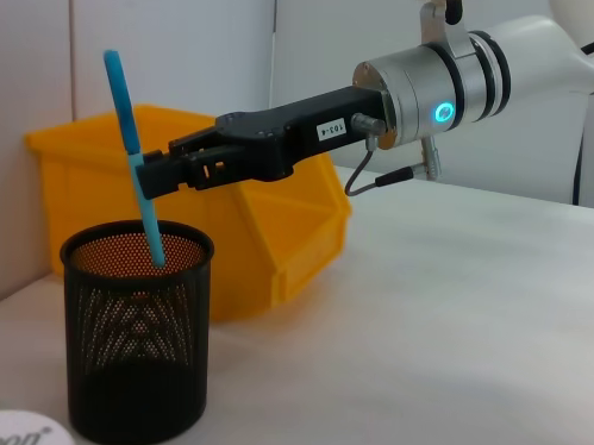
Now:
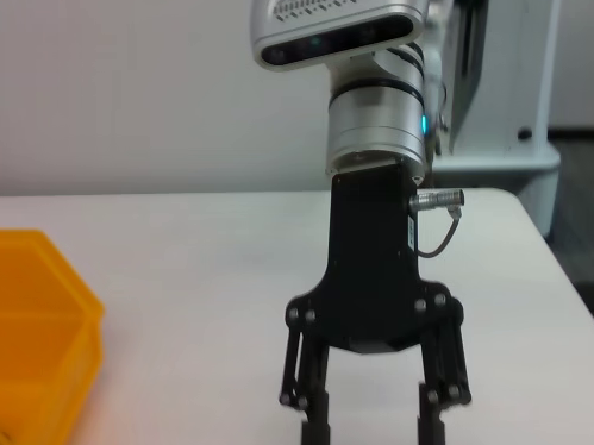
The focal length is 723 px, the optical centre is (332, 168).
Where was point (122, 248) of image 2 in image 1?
[366, 203]
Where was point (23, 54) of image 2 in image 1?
[320, 41]
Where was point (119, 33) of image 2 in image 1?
[399, 33]
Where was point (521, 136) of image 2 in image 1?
out of view
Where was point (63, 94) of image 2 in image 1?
[344, 79]
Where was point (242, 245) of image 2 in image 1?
[469, 221]
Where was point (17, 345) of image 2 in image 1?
[281, 227]
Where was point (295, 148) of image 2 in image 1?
[535, 157]
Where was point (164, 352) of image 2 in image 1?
[389, 272]
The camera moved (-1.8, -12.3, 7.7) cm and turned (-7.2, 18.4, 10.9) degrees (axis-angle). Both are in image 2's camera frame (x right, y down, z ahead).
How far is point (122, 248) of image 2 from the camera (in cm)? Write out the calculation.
Match in image 1: (366, 203)
Lens distortion: small
Without the rotation = (366, 203) rotated by (7.2, -18.4, -10.9) degrees = (127, 127)
Parallax in y = 127 - 248 = -121 px
Pixels from centre = 127 - 168 = -41 px
Depth = (focal length * move down - pixels from centre * move ahead) / parallax = (723 * (-12.3) - (-41) * 7.7) / (-121) = (-8892.9 - (-315.7)) / (-121) = -8577.2 / (-121) = 70.9 cm
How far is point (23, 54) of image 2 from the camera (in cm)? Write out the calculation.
Match in image 1: (320, 41)
Lens distortion: small
Without the rotation = (320, 41) rotated by (7.2, -18.4, -10.9) degrees = (38, -39)
Parallax in y = -39 - 54 = -93 px
Pixels from centre = -39 - 168 = -207 px
Depth = (focal length * move down - pixels from centre * move ahead) / parallax = (723 * (-12.3) - (-207) * 7.7) / (-93) = (-8892.9 - (-1593.9)) / (-93) = -7299 / (-93) = 78.5 cm
